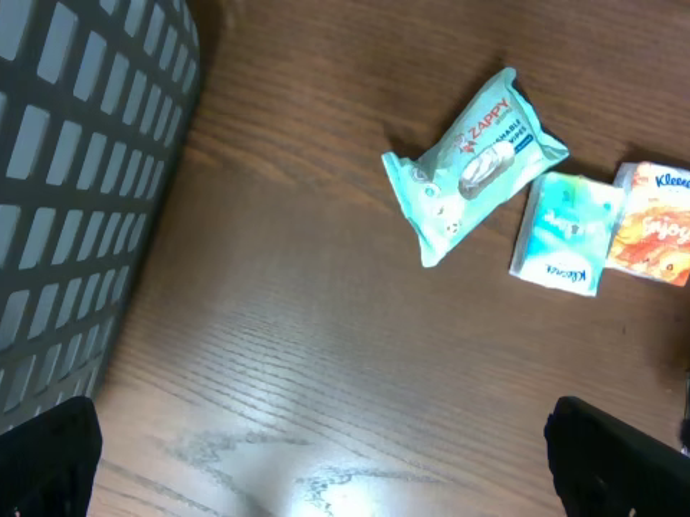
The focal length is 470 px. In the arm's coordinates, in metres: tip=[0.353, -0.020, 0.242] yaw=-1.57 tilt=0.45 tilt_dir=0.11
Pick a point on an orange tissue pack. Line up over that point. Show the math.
Orange tissue pack: pixel (661, 227)
Where the gripper would land: (334, 302)
Gap right in the image ≈ 0.211 m
Gap up in the image ≈ 0.056 m
Image right, in the arm's axes = (cos(yaw), sin(yaw)) = (cos(-1.57), sin(-1.57)) = (0.001, -1.000)
Image up, in the arm's axes = (-sin(yaw), cos(yaw)) = (1.000, 0.001)
Move = gap right × image right + gap up × image up = 0.211 × (0.001, -1.000) + 0.056 × (1.000, 0.001) = (0.056, -0.211) m
Goal = tip + move = (0.353, -0.020) + (0.056, -0.211) = (0.409, -0.231) m
Length of the move = √(0.056² + (-0.211)²) = 0.218 m
Already lined up (within 0.02 m)? 0.218 ≥ 0.02, so no
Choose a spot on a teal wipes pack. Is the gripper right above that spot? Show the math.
Teal wipes pack: pixel (495, 151)
Where the gripper would land: (334, 302)
Gap right in the image ≈ 0.101 m
Gap up in the image ≈ 0.102 m
Image right, in the arm's axes = (cos(yaw), sin(yaw)) = (cos(-1.57), sin(-1.57)) = (0.001, -1.000)
Image up, in the arm's axes = (-sin(yaw), cos(yaw)) = (1.000, 0.001)
Move = gap right × image right + gap up × image up = 0.101 × (0.001, -1.000) + 0.102 × (1.000, 0.001) = (0.102, -0.101) m
Goal = tip + move = (0.353, -0.020) + (0.102, -0.101) = (0.455, -0.121) m
Length of the move = √(0.102² + (-0.101)²) = 0.144 m
Lined up (within 0.02 m)? 0.144 ≥ 0.02, so no
